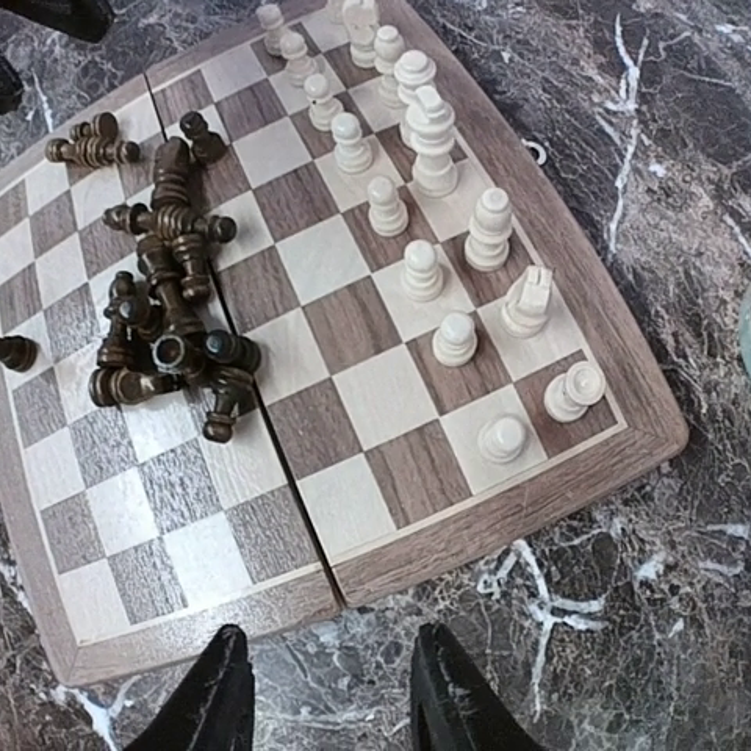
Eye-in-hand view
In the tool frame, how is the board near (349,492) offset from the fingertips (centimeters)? 0.6 cm right, 3.2 cm down, 9.1 cm forward
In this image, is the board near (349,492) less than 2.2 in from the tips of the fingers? nope
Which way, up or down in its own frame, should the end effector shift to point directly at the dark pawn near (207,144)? up
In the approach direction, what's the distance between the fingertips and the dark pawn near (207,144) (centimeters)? 18.2 cm
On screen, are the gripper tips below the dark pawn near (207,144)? yep
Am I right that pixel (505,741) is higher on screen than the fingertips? nope
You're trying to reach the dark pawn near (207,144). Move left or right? left
